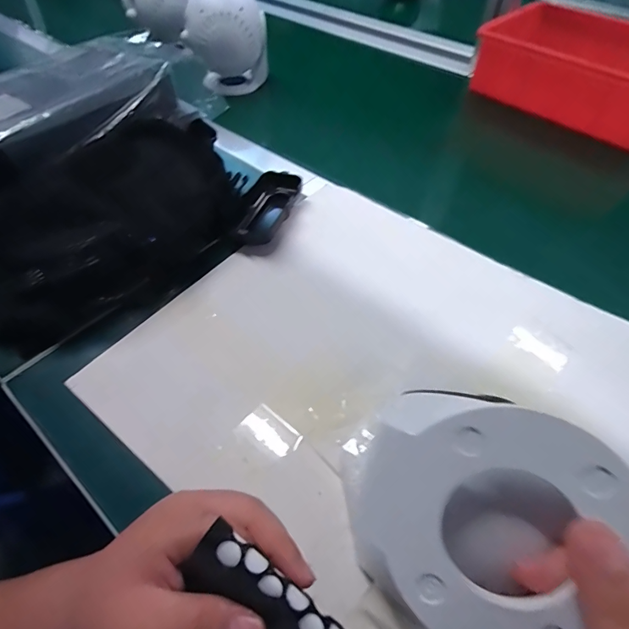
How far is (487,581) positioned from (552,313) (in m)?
0.281

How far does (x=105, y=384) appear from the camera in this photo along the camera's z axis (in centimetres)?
31.5

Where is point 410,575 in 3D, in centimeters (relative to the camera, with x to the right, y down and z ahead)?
(3.7, 10.1, 15.1)

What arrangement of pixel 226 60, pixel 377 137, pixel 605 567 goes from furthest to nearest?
pixel 377 137 → pixel 226 60 → pixel 605 567

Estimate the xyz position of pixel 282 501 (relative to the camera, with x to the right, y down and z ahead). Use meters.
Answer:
(-0.022, 0.128, 0.266)

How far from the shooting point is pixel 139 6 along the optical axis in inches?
25.27

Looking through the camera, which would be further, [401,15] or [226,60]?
[401,15]

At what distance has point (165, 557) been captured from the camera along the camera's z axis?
0.589 ft

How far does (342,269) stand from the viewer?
1.317 ft

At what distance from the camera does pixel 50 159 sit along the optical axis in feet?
1.200

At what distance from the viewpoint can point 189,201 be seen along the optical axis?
372 mm

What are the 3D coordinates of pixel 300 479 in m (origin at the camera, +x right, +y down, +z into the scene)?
(-0.010, 0.115, 0.273)

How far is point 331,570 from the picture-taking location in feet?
0.786

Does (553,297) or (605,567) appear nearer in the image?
(605,567)

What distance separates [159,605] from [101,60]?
0.545 metres

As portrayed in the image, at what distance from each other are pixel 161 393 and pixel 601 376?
0.364 meters

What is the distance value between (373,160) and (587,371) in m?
0.607

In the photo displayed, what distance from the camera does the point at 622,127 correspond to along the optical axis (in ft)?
1.636

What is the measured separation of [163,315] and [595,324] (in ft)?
1.276

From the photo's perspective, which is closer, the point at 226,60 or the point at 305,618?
the point at 305,618

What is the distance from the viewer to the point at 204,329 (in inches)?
14.08

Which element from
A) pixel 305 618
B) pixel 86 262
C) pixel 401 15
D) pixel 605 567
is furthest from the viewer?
pixel 401 15

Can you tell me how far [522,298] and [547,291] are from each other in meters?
0.027
